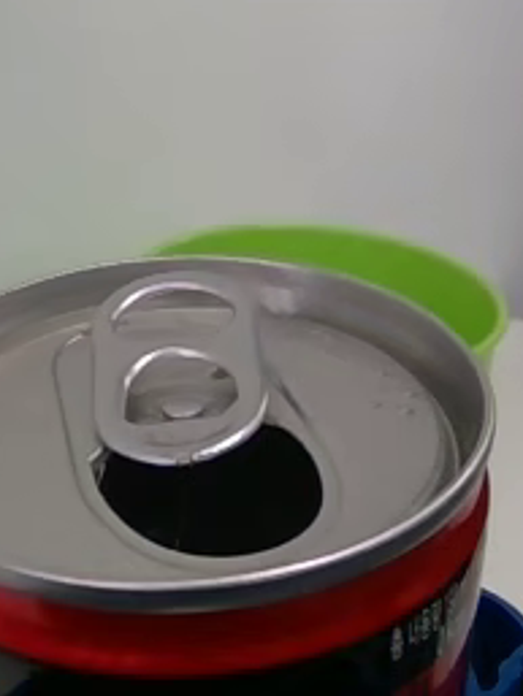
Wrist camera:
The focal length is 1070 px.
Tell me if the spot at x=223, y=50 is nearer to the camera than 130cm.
Yep.
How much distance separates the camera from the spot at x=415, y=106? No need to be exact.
Measured from the camera, the spot at x=415, y=106 is 78cm away.
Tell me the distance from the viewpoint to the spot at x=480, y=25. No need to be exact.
The image puts the spot at x=480, y=25 at a depth of 81cm.
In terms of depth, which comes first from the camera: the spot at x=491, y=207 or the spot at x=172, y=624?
Between the spot at x=491, y=207 and the spot at x=172, y=624, the one closer to the camera is the spot at x=172, y=624.
